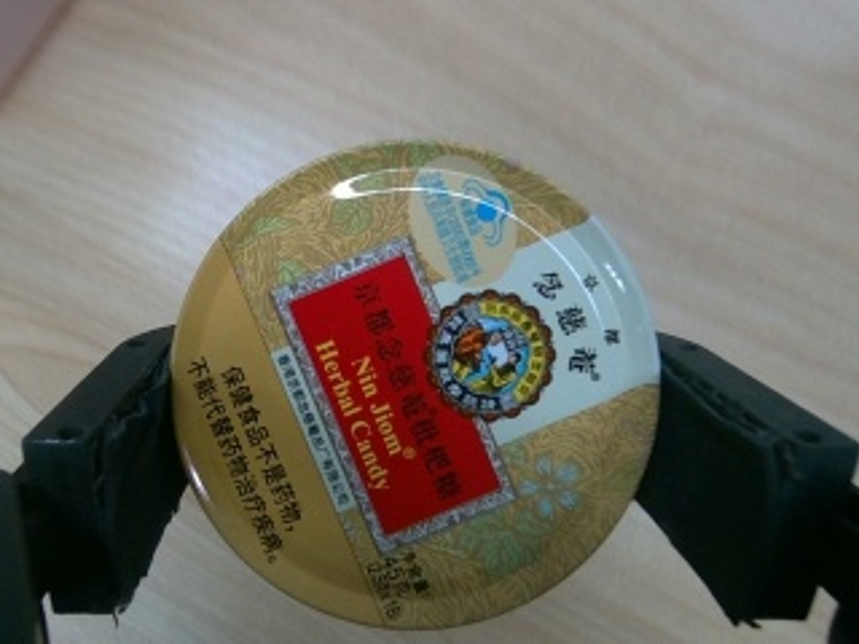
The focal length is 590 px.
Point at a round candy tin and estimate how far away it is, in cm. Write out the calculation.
Location: (417, 366)
Edge pixels: (175, 385), (656, 385)
Span in the image = 656 − 175 = 481 px
Physical span ≈ 6.4 cm
Depth = focal length × physical span / span in the image = 590 × 6.4 / 481 = 7.9 cm
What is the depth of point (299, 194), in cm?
7.6
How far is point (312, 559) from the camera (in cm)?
7.7
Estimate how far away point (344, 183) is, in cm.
7.6
